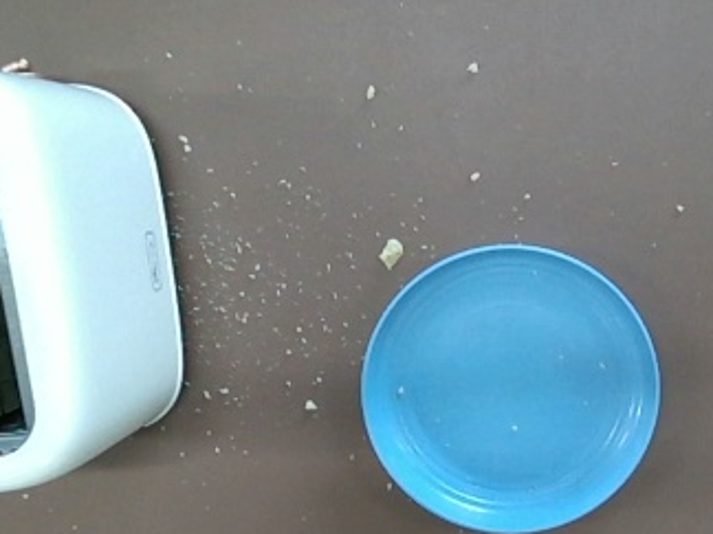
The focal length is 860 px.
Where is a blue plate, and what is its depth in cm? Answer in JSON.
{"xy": [509, 379], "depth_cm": 58.6}
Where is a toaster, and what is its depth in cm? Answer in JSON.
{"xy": [20, 179], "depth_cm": 42.0}
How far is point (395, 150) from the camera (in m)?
0.565
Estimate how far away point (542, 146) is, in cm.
56.0
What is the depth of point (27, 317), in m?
0.430
